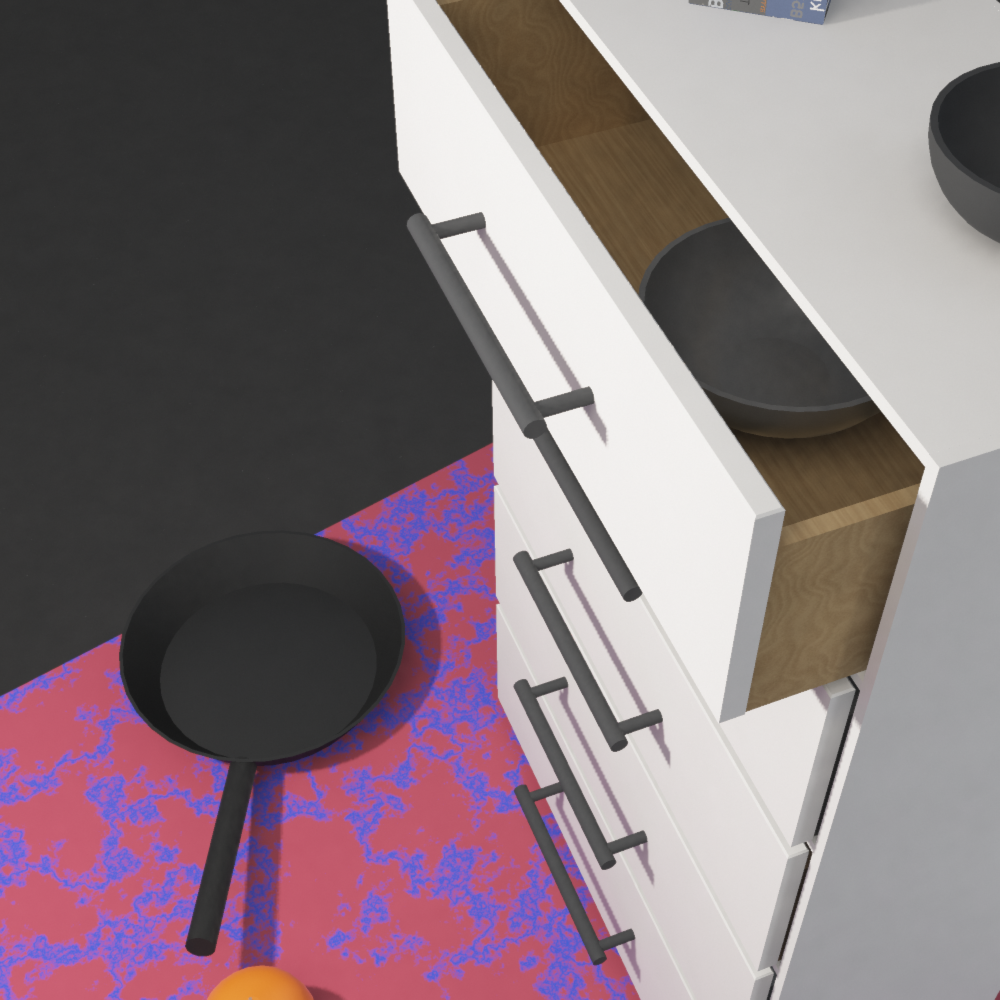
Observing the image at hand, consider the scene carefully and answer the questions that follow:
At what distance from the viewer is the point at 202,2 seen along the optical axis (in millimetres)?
3243

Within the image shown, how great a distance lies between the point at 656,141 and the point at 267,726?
0.63m

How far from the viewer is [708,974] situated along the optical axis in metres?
0.94

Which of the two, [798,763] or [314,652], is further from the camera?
[314,652]

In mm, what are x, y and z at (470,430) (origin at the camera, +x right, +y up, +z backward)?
(-46, 108, -2416)

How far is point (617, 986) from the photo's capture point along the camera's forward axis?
114.7 cm

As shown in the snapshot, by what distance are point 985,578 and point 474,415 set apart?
185.3 cm

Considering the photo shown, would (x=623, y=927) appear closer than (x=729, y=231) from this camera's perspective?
No

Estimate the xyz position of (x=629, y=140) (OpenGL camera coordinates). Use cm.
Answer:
(7.5, 20.7, -89.1)

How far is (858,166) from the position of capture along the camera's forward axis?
65.1 cm

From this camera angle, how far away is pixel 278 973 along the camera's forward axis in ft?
3.57

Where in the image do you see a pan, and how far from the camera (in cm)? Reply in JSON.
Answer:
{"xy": [258, 668], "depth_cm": 133.4}

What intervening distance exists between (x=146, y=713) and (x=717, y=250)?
700 millimetres

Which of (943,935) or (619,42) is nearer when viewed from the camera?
(619,42)

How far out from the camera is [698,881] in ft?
2.98

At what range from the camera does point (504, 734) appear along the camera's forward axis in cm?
129.2

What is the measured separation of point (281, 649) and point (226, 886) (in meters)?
0.26

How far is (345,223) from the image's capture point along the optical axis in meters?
2.76
